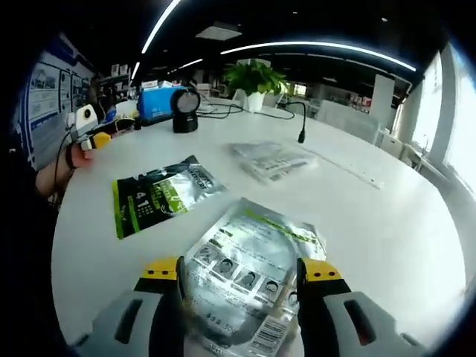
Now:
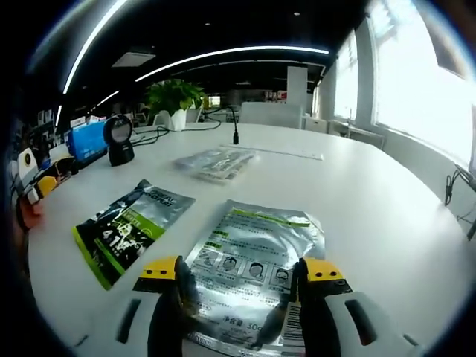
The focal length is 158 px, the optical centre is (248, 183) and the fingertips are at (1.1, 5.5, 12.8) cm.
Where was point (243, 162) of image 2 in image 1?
[294, 166]
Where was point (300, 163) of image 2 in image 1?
[354, 186]
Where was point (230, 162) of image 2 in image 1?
[279, 163]
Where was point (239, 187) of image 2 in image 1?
[278, 191]
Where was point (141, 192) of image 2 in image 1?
[186, 167]
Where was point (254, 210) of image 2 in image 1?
[265, 215]
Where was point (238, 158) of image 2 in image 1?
[289, 161]
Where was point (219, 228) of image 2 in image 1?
[225, 228]
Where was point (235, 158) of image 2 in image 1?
[287, 159]
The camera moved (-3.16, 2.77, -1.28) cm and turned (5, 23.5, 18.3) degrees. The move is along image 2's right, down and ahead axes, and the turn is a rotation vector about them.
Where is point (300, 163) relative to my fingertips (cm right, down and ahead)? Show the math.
Match in image 1: (354, 186)
Lens distortion: too large to triangulate
Depth by eye ≈ 34.1 cm
Right of the camera ≈ 11.7 cm
Down from the camera ≈ -4.4 cm
Offset = (right, down, depth) - fingertips = (11.7, -4.4, 34.1) - (1.1, 5.5, 12.8) = (10.6, -9.9, 21.3) cm
Between the fingers? no
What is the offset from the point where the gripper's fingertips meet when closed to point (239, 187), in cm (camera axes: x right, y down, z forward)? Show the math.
Match in image 1: (278, 191)
Lens distortion: small
Corrected for the turn = (278, 191) rotated by (-5, -23.5, -18.3) degrees = (217, 205)
Parallax in x = 217 - 239 = -22 px
Pixels from centre = 217 - 248 = -31 px
Depth = (focal length * move right - pixels from centre * move ahead) / parallax = (158 * (-3.16) - (-31) * (-1.28)) / (-22) = (-499.28 - 39.68) / (-22) = -538.96 / (-22) = 24.5 cm
Right of the camera = (x - centre x) * depth / focal length = (239 - 248) * 24.5 / 158 = -1.4 cm
Down from the camera = (y - centre y) * depth / focal length = (187 - 183) * 24.5 / 158 = 0.6 cm
Offset = (right, down, depth) - fingertips = (-1.4, 0.6, 24.5) - (1.1, 5.5, 12.8) = (-2.5, -4.9, 11.7) cm
Between the fingers? no
